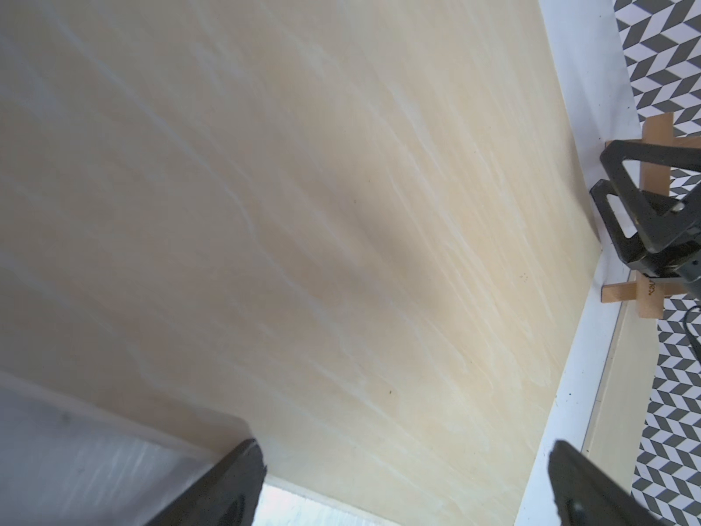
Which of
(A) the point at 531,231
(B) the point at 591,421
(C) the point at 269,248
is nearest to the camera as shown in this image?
(C) the point at 269,248

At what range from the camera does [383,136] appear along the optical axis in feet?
0.41

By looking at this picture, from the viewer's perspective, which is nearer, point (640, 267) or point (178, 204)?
point (178, 204)

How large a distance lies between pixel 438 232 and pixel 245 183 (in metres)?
0.09

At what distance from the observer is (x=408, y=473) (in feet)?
0.47

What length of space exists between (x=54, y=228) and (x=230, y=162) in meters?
0.04

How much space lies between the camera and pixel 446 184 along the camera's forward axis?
14.8cm

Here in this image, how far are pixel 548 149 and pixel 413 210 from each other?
0.16 meters

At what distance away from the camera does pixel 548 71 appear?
0.696ft

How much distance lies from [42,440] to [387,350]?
0.11m

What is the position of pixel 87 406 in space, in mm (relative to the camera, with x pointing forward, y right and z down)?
(80, -66, 34)

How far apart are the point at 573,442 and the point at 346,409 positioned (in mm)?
324

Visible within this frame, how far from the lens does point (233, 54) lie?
0.303 ft

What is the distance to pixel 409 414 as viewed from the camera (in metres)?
0.14

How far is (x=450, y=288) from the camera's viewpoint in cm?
15.4

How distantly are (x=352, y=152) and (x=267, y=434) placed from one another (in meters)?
0.10

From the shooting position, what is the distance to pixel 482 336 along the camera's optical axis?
0.573ft

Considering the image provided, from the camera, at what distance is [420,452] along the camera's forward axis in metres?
0.15

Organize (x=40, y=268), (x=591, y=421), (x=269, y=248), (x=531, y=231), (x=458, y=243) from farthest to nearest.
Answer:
(x=591, y=421) > (x=531, y=231) > (x=458, y=243) > (x=269, y=248) > (x=40, y=268)

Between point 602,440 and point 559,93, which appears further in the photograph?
point 602,440

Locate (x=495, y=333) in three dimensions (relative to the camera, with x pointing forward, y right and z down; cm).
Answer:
(18.3, 9.6, 4.4)

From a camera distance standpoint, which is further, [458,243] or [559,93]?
[559,93]

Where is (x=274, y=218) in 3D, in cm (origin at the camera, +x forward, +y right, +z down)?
(10.1, -2.4, -1.4)
